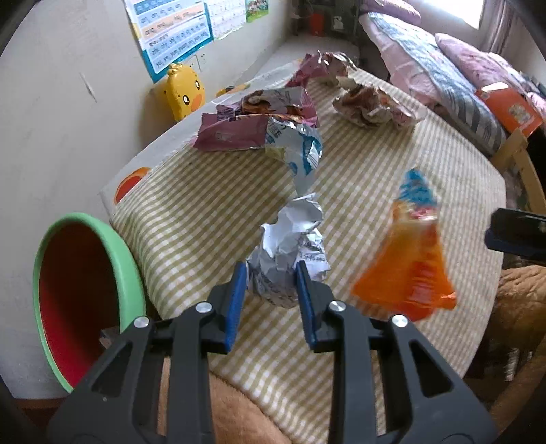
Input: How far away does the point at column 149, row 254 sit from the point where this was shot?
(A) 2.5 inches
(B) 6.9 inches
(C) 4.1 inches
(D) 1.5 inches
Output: B
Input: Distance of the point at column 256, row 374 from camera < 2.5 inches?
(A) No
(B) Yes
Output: A
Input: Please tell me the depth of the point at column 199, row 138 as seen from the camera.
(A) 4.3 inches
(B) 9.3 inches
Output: B
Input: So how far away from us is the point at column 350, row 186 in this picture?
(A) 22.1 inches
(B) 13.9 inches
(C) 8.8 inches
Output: C
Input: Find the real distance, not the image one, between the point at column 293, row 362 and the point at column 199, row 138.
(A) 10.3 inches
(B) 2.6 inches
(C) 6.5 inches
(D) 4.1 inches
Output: A
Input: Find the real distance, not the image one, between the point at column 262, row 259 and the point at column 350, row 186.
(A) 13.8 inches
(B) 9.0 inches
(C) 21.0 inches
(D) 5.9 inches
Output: D
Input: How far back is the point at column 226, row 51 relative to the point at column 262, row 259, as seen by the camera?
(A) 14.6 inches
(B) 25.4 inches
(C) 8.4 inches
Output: B
